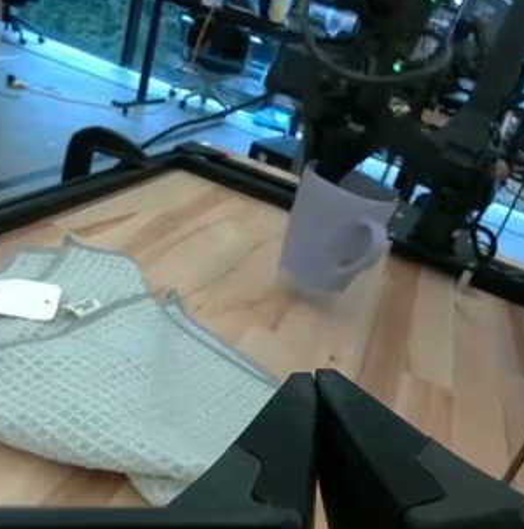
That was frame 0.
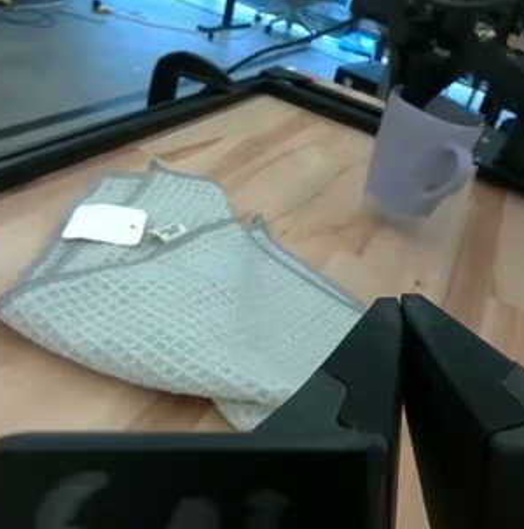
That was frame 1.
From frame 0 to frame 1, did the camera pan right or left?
Left

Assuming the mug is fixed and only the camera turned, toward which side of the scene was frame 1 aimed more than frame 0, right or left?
Left

